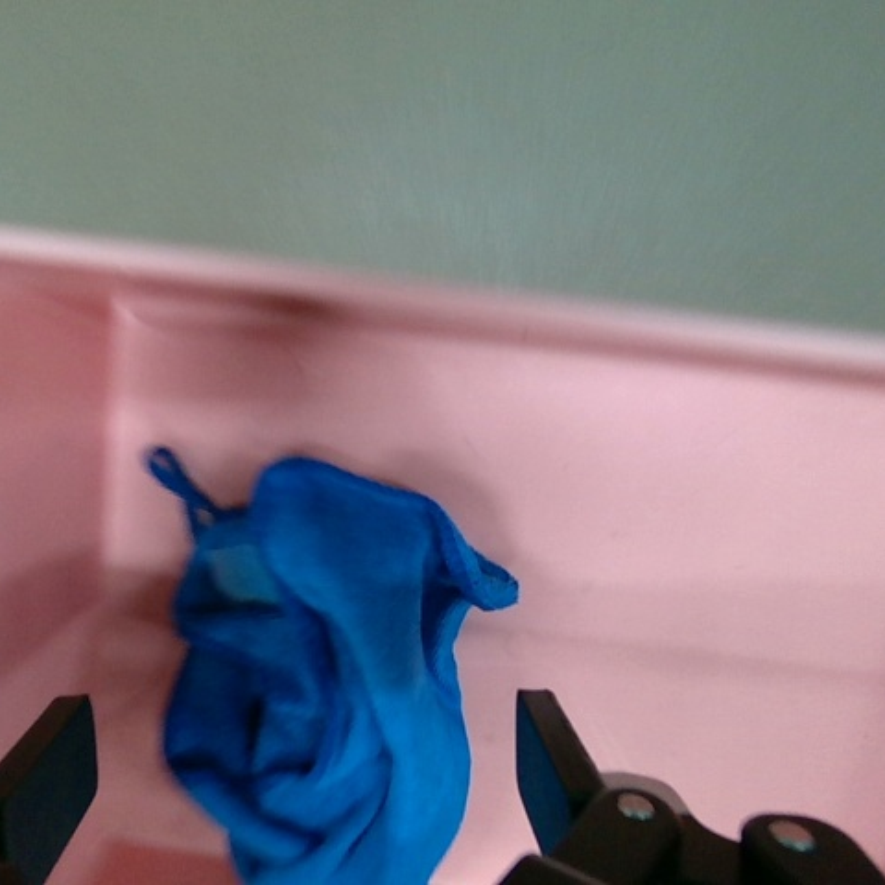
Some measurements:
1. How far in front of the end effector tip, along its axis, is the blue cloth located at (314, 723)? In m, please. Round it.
~0.06 m
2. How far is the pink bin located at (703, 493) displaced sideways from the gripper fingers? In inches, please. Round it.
Right: 5 in
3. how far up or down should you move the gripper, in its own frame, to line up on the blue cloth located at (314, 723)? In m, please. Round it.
Down: 0.04 m
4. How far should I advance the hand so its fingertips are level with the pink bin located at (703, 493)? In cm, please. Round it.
~8 cm
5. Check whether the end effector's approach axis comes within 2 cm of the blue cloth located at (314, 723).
Nope
